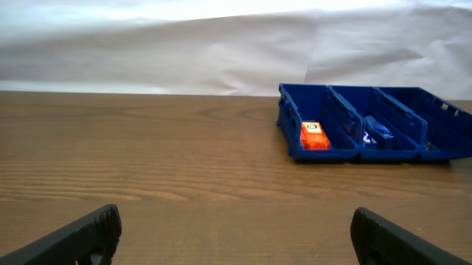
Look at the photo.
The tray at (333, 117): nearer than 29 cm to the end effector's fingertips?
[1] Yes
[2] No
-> [2] No
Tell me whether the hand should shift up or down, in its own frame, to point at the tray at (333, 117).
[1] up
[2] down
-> [2] down
